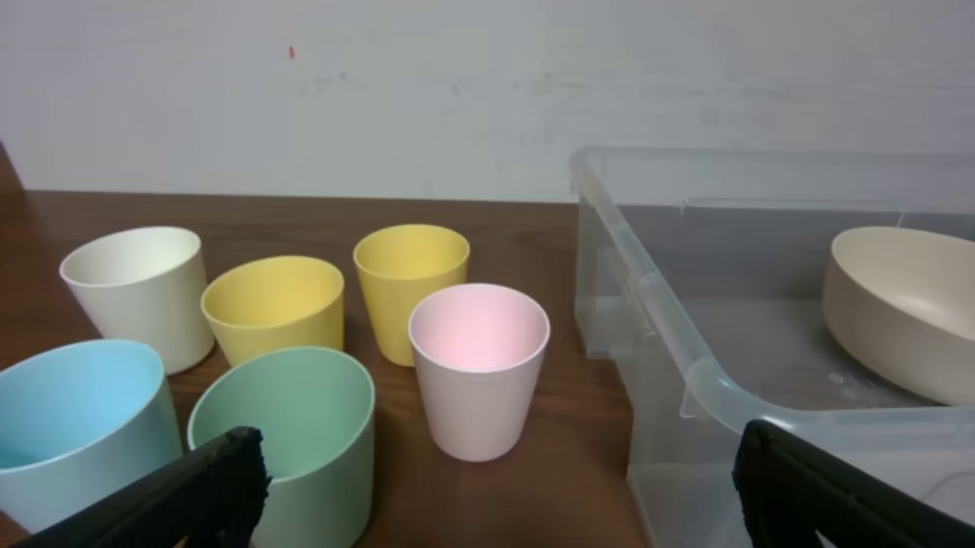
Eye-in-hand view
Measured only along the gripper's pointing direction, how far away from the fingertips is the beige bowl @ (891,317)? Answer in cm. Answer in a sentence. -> Counting only the direction the gripper points, the beige bowl @ (891,317) is ahead of the jaw tips by 19.6 centimeters.
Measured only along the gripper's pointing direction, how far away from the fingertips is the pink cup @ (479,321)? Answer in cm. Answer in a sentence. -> Counting only the direction the gripper points, the pink cup @ (479,321) is ahead of the jaw tips by 18.9 centimeters.
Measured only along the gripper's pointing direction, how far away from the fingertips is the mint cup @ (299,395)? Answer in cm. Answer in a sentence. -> Counting only the direction the gripper points, the mint cup @ (299,395) is ahead of the jaw tips by 12.9 centimeters.
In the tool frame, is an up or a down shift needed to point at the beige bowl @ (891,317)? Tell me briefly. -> It's down in the gripper's frame.
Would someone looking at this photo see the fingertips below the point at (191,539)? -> No.
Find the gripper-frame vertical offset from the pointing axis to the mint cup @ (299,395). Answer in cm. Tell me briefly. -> It's 9.4 centimeters down in the gripper's frame.
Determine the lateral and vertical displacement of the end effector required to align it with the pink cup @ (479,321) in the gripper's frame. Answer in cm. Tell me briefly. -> Shift 0.7 centimeters to the left and 8.7 centimeters down.
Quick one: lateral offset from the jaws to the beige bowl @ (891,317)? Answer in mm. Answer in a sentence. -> The side offset from the fingertips to the beige bowl @ (891,317) works out to 254 millimeters to the right.
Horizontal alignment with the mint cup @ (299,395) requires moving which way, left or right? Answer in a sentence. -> With the gripper as reference, the mint cup @ (299,395) sits to the left.
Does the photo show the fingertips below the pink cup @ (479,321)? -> Yes.
